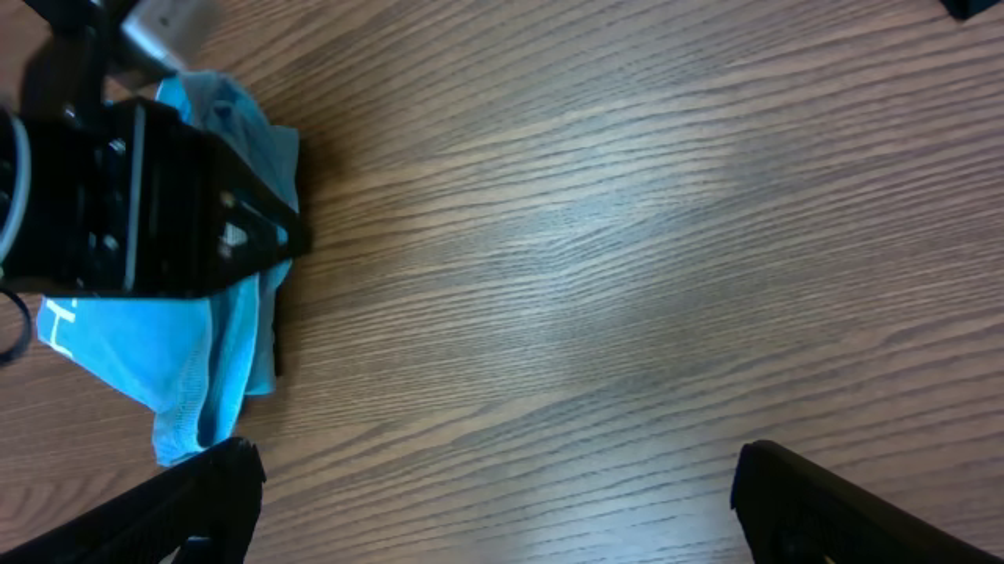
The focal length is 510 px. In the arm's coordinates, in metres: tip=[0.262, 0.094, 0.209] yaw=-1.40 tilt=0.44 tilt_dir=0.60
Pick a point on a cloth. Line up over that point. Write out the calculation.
Cloth: pixel (179, 351)
Where the gripper would land: (569, 326)
Offset right in the image ~ -0.220 m
Offset up in the image ~ -0.014 m
Image right, in the arm's axes = (cos(yaw), sin(yaw)) = (cos(-1.40), sin(-1.40)) = (0.170, -0.985)
Image up, in the arm's axes = (-sin(yaw), cos(yaw)) = (0.985, 0.170)
Move = offset right * image right + offset up * image up = -0.220 * (0.170, -0.985) + (-0.014) * (0.985, 0.170) = (-0.051, 0.214) m
Goal = tip + move = (0.262, 0.094) + (-0.051, 0.214) = (0.211, 0.308) m
Length of the move = sqrt((-0.051)**2 + 0.214**2) = 0.220 m
Lined up to begin with (within 0.02 m)? 0.220 >= 0.02, so no
